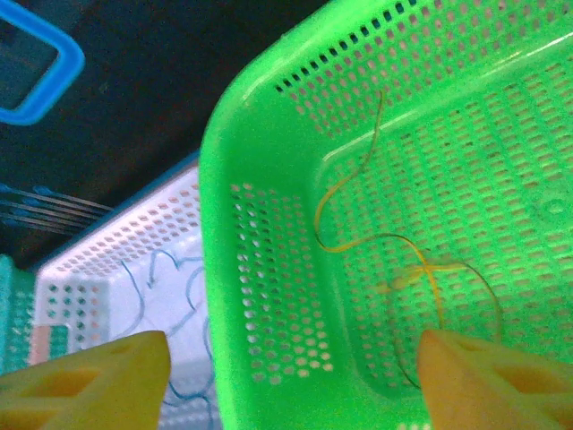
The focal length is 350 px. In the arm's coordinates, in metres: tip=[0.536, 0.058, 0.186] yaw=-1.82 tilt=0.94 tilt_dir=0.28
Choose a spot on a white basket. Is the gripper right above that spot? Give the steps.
White basket: at (86, 293)
Going straight down, the gripper lands at: (442, 336)
Error right in the picture ≈ -0.404 m
Error up in the picture ≈ 0.052 m
Picture right, in the arm's axes = (cos(yaw), sin(yaw)) = (cos(-1.82), sin(-1.82)) = (-0.247, -0.969)
Picture up, in the arm's axes = (-sin(yaw), cos(yaw)) = (0.969, -0.247)
Move = error right * picture right + error up * picture up = -0.404 * (-0.247, -0.969) + 0.052 * (0.969, -0.247) = (0.150, 0.379) m
Target = tip + move = (0.536, 0.058) + (0.150, 0.379) = (0.686, 0.437) m
Distance to move = sqrt(0.150^2 + 0.379^2) = 0.408 m
Lined up (within 0.02 m)? 0.408 >= 0.02, so no
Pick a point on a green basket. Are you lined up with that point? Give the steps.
Green basket: at (466, 176)
Going straight down, the gripper lands at: (442, 336)
Error right in the picture ≈ 0.030 m
Error up in the picture ≈ 0.100 m
Picture right, in the arm's axes = (cos(yaw), sin(yaw)) = (cos(-1.82), sin(-1.82)) = (-0.247, -0.969)
Picture up, in the arm's axes = (-sin(yaw), cos(yaw)) = (0.969, -0.247)
Move = error right * picture right + error up * picture up = 0.030 * (-0.247, -0.969) + 0.100 * (0.969, -0.247) = (0.089, -0.054) m
Target = tip + move = (0.536, 0.058) + (0.089, -0.054) = (0.625, 0.004) m
Distance to move = sqrt(0.089^2 + (-0.054)^2) = 0.104 m
Lined up (within 0.02 m)? 0.104 >= 0.02, so no
